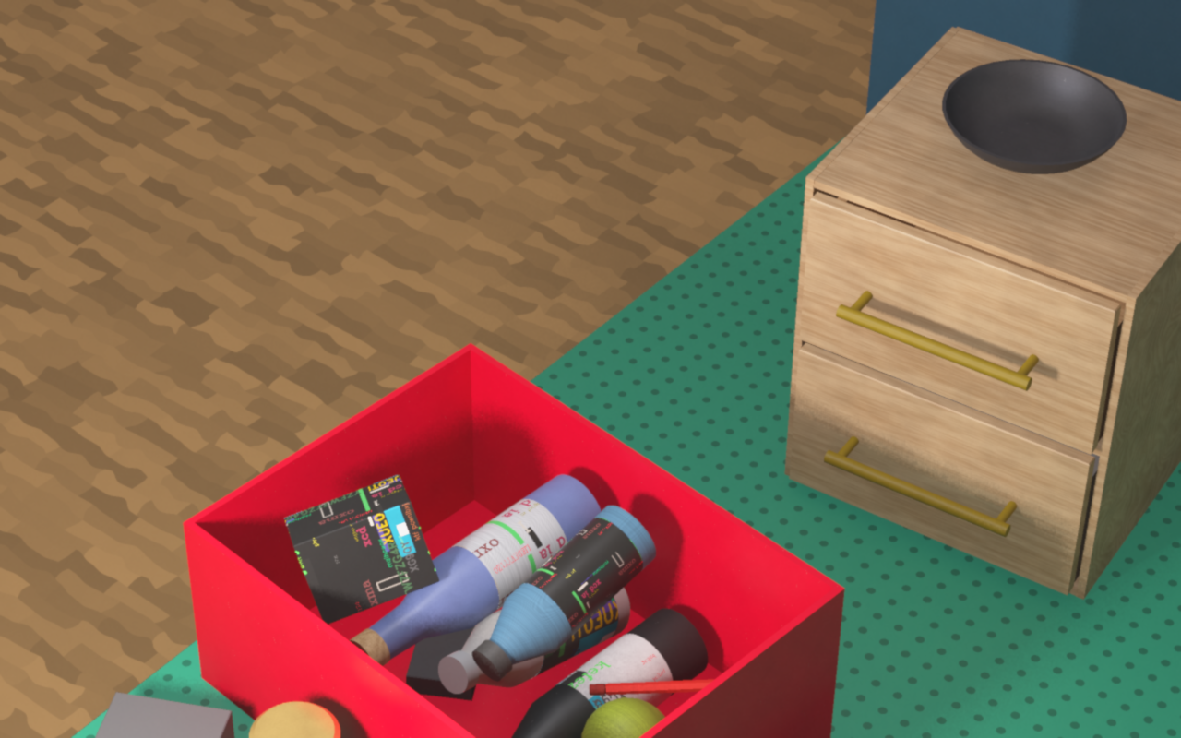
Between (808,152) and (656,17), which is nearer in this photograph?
(808,152)

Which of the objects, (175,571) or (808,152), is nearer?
(175,571)

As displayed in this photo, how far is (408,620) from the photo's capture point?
6.829 feet

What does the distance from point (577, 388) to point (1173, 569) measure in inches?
21.49

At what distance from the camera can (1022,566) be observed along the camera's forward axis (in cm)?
227.7

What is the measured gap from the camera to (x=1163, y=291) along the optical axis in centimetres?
213.7

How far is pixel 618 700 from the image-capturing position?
81.46 inches

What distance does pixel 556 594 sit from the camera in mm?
2077

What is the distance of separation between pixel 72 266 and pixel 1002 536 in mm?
1682

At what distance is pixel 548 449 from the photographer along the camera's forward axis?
2.235 metres

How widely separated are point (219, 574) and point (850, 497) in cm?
56.4

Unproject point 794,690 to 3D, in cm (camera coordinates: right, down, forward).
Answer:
(15.2, 24.0, 206.3)

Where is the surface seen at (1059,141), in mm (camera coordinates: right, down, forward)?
(376, -182, 2218)

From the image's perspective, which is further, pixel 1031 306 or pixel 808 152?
pixel 808 152

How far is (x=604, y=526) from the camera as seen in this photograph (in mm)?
2112

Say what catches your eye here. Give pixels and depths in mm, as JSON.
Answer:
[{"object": "box", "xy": [362, 550], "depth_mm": 2062}, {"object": "pencil", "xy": [648, 687], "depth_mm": 2102}]

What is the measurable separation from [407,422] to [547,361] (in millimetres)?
1223

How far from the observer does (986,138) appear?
2.220 m
